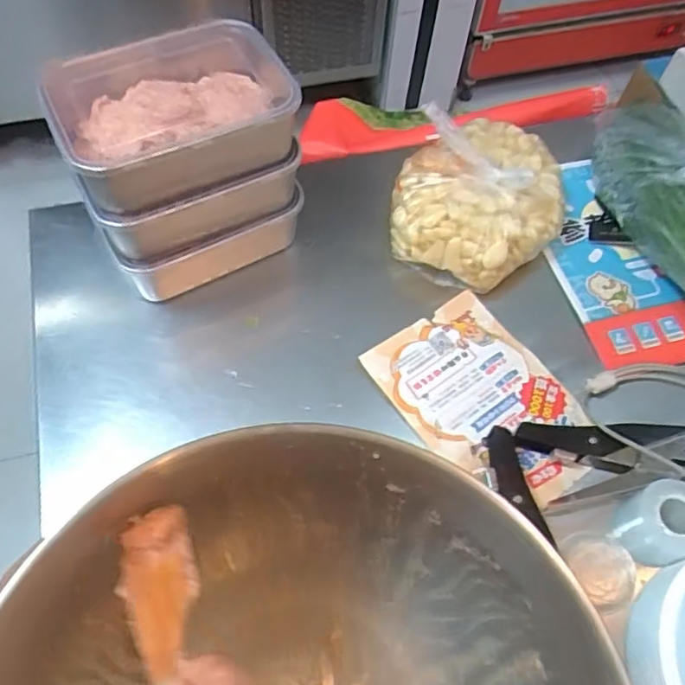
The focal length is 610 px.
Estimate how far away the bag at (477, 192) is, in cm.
61.7
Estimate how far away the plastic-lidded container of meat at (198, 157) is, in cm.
48.4
